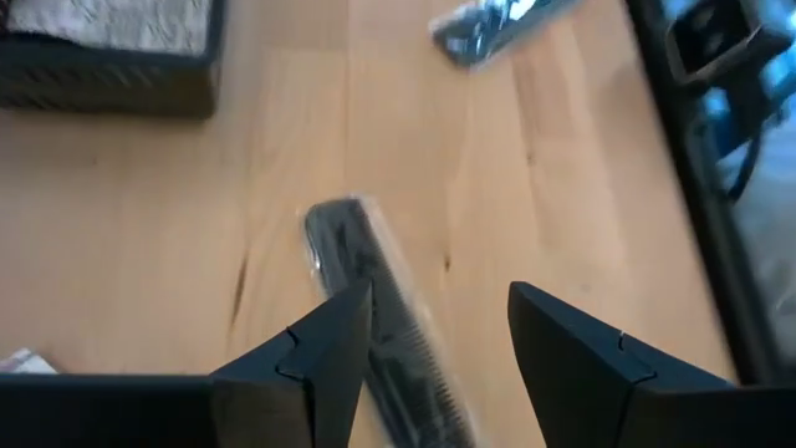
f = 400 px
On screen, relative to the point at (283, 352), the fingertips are higher.
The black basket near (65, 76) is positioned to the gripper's left.
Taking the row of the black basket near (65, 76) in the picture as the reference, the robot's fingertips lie below it.
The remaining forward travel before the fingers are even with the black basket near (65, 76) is 52 mm.
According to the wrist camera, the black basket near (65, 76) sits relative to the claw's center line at 58 mm up.
